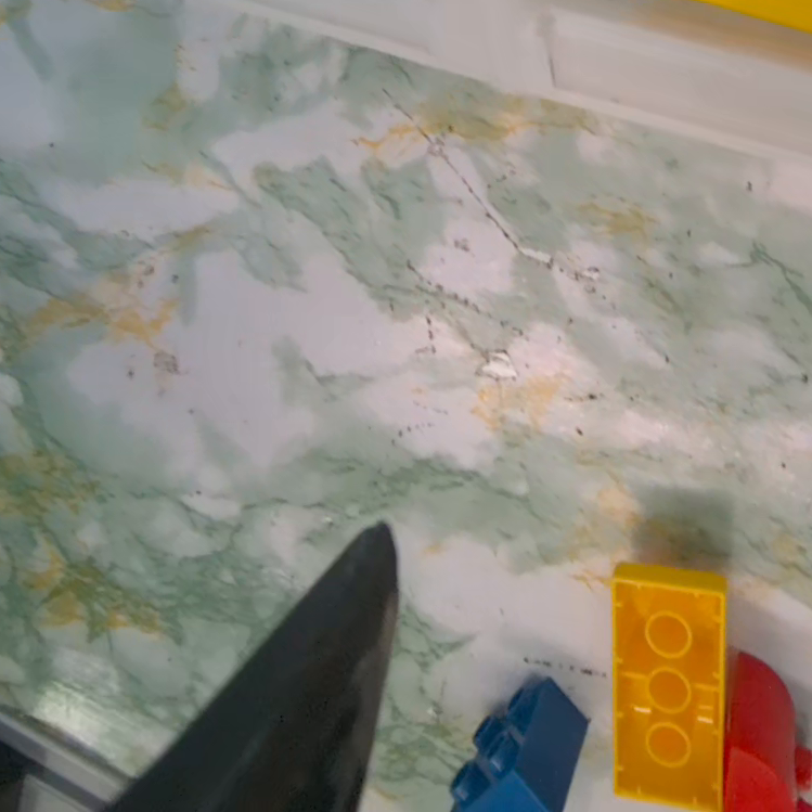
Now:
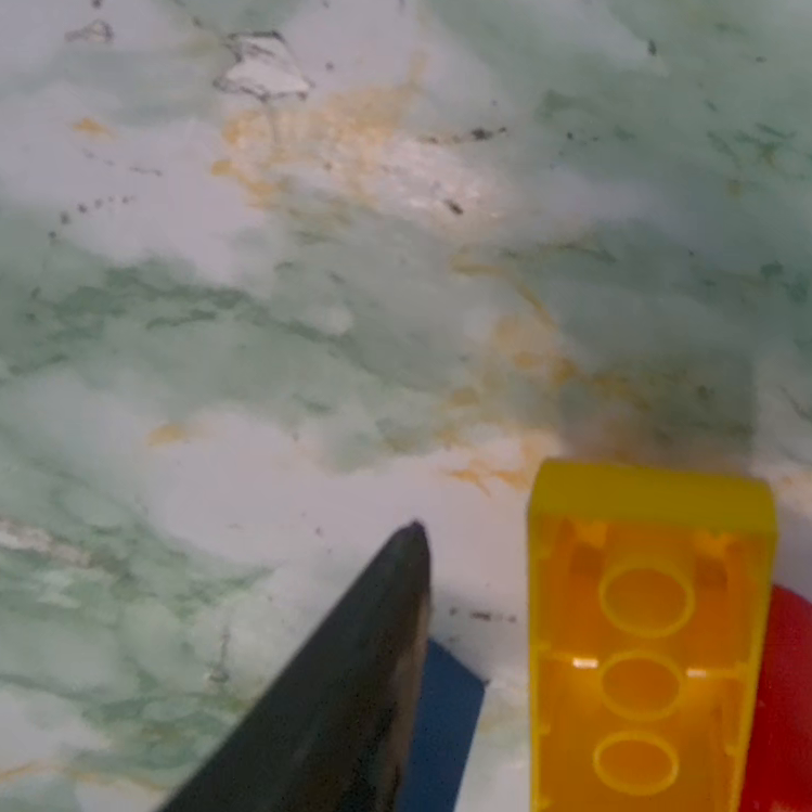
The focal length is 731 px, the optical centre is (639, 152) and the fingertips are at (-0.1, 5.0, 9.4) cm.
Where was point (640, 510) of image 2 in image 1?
[665, 584]
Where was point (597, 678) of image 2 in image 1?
[646, 685]
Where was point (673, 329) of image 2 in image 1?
[684, 496]
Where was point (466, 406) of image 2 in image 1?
[582, 537]
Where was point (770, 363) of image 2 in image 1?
[734, 517]
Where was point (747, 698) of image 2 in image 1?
[723, 705]
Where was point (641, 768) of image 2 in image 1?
[670, 747]
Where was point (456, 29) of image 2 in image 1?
[582, 350]
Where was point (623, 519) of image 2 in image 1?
[658, 588]
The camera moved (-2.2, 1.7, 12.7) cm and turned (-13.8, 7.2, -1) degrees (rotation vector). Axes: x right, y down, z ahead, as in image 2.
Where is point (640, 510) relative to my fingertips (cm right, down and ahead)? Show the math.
Same point in image 1: (665, 584)
Lens distortion: small, but non-square pixels can throw off triangulation
Depth: about 9.3 cm
Right of the camera: about 0.0 cm
Down from the camera: about 4.3 cm
From the fingertips = (right, down, depth) - fingertips = (0.0, 4.3, 9.3) - (-0.1, 5.0, 9.4) = (0.1, -0.7, -0.1) cm
Between the fingers? yes
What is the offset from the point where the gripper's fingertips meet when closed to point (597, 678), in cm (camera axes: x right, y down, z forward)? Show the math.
Same point in image 1: (646, 685)
Lens distortion: small, but non-square pixels can throw off triangulation
Depth: about 10.3 cm
Right of the camera: about -0.6 cm
Down from the camera: about 7.0 cm
From the fingertips = (right, down, depth) - fingertips = (-0.6, 7.0, 10.3) - (-0.1, 5.0, 9.4) = (-0.5, 2.0, 0.9) cm
Between the fingers? no
